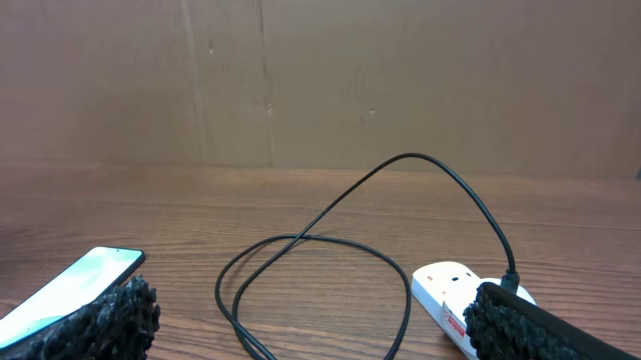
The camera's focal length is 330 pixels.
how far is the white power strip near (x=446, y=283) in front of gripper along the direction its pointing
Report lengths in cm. around 17.5 cm
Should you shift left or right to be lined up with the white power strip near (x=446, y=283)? right
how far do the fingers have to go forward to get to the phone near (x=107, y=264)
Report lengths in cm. around 23.0 cm
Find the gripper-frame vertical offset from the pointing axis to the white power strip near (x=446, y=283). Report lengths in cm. 15.4 cm down
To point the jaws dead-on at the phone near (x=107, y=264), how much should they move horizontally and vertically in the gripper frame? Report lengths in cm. 24.9 cm to the left / 17.8 cm down
